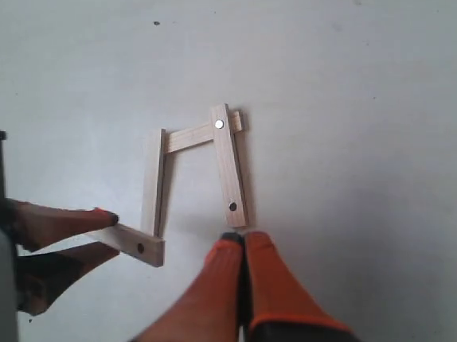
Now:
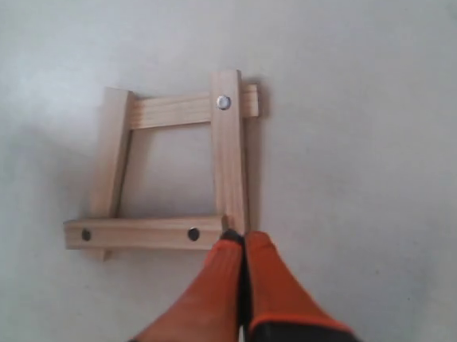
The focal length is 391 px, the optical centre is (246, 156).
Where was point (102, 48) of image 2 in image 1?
[142, 112]
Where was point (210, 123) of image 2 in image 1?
[213, 140]
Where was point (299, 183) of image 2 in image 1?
[272, 162]
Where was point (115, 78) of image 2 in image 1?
[152, 127]
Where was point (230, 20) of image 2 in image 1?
[218, 78]
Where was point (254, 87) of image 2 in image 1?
[237, 112]
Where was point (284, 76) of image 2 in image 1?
[254, 102]
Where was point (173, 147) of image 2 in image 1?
[192, 160]
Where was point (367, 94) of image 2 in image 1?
[302, 101]
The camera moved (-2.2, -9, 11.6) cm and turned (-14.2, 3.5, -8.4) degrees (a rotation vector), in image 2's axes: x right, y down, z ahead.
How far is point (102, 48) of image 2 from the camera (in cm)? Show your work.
Match in image 1: (142, 112)
Lens distortion: small
Without the rotation = (142, 112) rotated by (14.2, -3.5, 8.4) degrees = (124, -11)
Shift in y = -11 - 48 = -59 px
Pixels from centre = -11 - 156 = -167 px
Depth = (focal length * move down - pixels from centre * move ahead) / shift = (391 * (-9) - (-167) * 11.6) / (-59) = (-3519 - (-1937.2)) / (-59) = -1581.8 / (-59) = 26.8 cm
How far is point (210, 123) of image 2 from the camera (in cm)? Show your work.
Match in image 1: (213, 140)
Lens distortion: small
Without the rotation = (213, 140) rotated by (14.2, -3.5, 8.4) degrees = (197, 33)
Shift in y = 33 - 123 = -90 px
Pixels from centre = 33 - 156 = -123 px
Depth = (focal length * move down - pixels from centre * move ahead) / shift = (391 * (-9) - (-123) * 11.6) / (-90) = (-3519 - (-1426.8)) / (-90) = -2092.2 / (-90) = 23.2 cm
